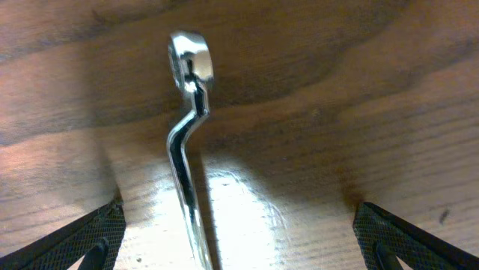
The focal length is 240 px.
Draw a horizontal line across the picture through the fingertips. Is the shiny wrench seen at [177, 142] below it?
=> No.
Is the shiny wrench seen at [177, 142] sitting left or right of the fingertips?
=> Left for the shiny wrench seen at [177, 142].
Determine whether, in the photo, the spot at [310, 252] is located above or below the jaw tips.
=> In the photo, the spot at [310, 252] is below the jaw tips.
